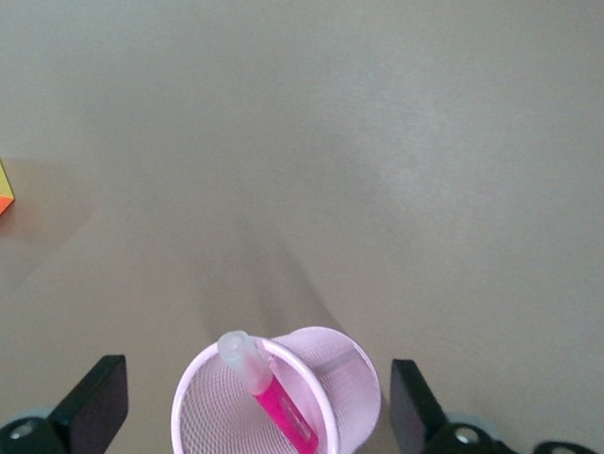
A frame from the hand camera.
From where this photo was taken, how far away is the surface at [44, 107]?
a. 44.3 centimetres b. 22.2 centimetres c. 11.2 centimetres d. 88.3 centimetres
a
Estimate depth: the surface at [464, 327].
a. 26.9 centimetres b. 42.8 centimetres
a
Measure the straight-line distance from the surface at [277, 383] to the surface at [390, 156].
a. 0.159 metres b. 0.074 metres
a
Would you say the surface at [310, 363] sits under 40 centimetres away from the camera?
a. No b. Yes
b
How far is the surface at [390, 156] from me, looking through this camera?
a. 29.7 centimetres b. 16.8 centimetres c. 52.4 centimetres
a
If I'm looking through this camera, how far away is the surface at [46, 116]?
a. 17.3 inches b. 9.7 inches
a
